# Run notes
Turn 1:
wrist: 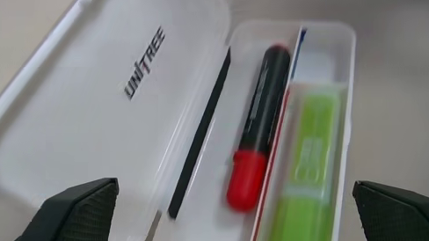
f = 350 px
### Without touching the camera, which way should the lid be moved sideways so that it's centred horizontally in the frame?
right

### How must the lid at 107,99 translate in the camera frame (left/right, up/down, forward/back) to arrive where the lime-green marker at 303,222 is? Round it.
10 centimeters to the right, then 6 centimeters down, then 0 centimeters forward

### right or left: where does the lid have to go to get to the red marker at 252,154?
right

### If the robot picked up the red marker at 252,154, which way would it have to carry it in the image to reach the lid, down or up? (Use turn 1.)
up

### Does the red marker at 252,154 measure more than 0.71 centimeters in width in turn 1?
yes

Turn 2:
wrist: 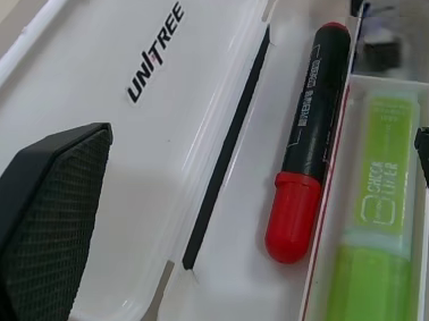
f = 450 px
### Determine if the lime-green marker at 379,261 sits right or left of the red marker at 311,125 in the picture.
right

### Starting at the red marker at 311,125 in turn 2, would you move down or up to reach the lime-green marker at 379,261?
down

